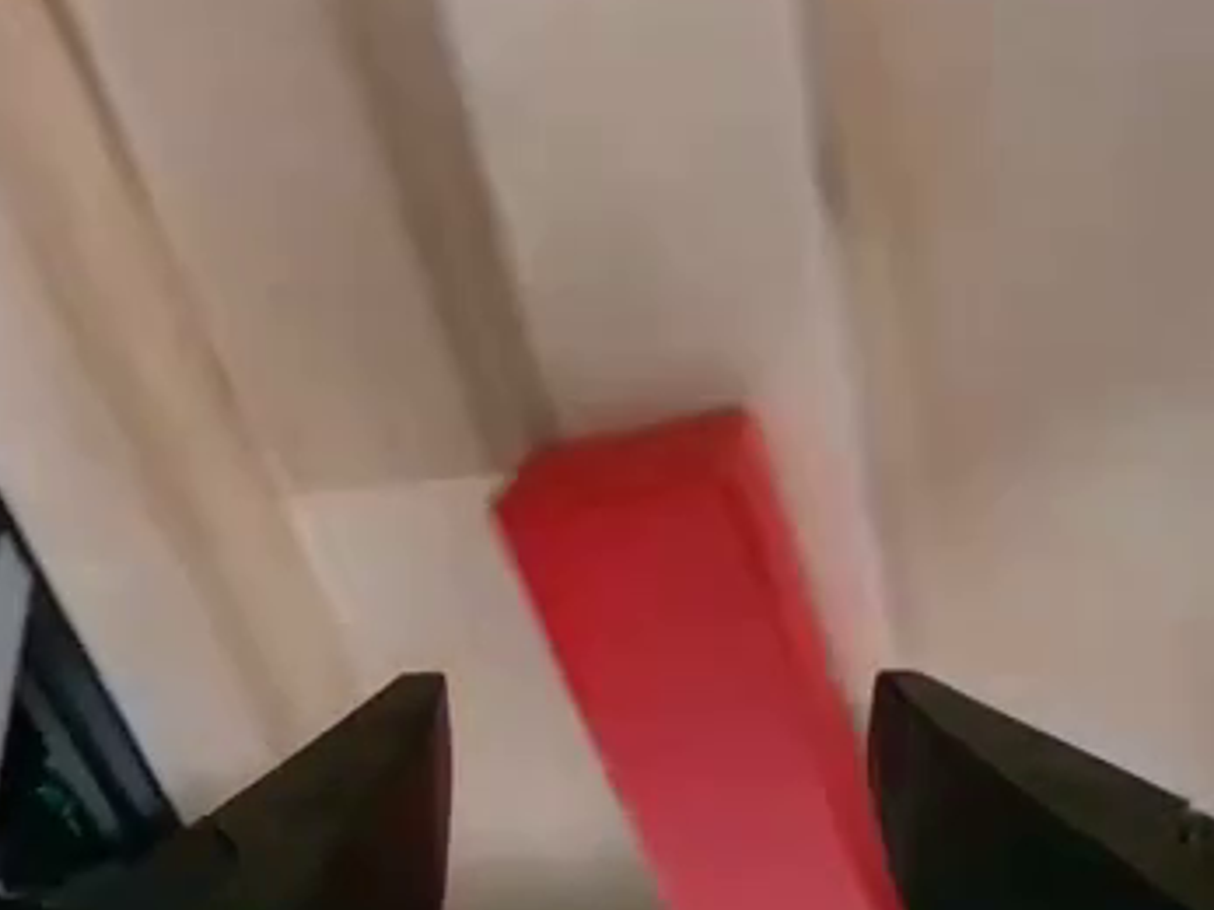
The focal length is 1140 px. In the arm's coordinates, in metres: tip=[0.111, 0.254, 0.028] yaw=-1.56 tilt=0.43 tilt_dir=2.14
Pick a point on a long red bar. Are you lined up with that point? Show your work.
Long red bar: at (711, 726)
Spot straight below the gripper: (736, 586)
Error right in the image ≈ -0.001 m
Error up in the image ≈ -0.022 m
Image right, in the arm's axes = (cos(yaw), sin(yaw)) = (cos(-1.56), sin(-1.56)) = (0.011, -1.000)
Image up, in the arm's axes = (-sin(yaw), cos(yaw)) = (1.000, 0.011)
Move = error right · image right + error up · image up = -0.001 · (0.011, -1.000) + (-0.022) · (1.000, 0.011) = (-0.022, 0.001) m
Goal = tip + move = (0.111, 0.254) + (-0.022, 0.001) = (0.089, 0.255) m
Length of the move = √((-0.022)² + 0.001²) = 0.022 m
Lined up (within 0.02 m)? 0.022 ≥ 0.02, so no
